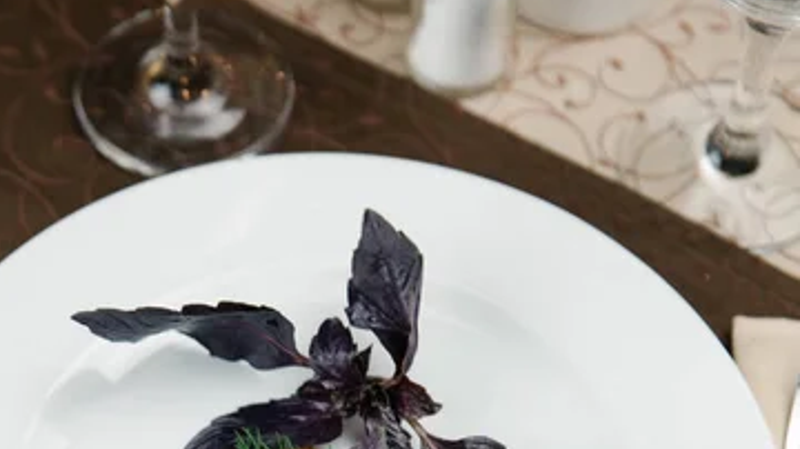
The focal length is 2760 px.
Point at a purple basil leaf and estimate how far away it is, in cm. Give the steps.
Location: (207, 330)
Opposite edges: (72, 316), (296, 341)
Apparent span = √((296 − 72)² + (341 − 316)²) = 225 px
True span ≈ 7.0 cm
Depth = focal length × true span ÷ apparent span = 2760 × 7.0 ÷ 225 = 85.9 cm
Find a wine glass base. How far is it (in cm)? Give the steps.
Location: (181, 110)
Opposite edges: (74, 103), (292, 90)
Apparent span = √((292 − 74)² + (103 − 90)²) = 218 px
True span ≈ 7.8 cm
Depth = focal length × true span ÷ apparent span = 2760 × 7.8 ÷ 218 = 98.8 cm
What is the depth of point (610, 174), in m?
0.985
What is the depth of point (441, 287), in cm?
89.8
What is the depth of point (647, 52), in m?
1.023
